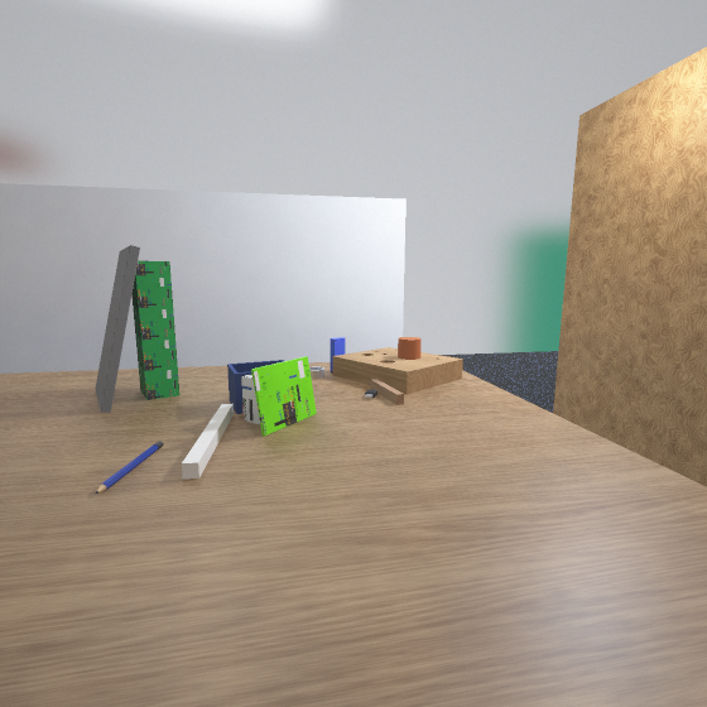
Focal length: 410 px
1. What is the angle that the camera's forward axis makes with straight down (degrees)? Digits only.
80
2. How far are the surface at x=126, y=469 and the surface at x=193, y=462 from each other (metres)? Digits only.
0.07
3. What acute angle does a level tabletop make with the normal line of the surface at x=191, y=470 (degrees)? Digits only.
2
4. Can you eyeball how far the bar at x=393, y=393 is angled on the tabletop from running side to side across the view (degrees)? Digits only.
70
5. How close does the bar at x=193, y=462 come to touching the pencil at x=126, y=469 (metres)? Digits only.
0.05
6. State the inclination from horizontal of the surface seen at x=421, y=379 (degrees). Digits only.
90
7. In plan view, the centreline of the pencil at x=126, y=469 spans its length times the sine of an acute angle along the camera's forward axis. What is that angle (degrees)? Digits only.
87
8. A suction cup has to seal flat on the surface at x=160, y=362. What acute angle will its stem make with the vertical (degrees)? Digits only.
90
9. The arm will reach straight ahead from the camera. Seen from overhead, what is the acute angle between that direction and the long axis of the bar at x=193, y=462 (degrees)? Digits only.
7
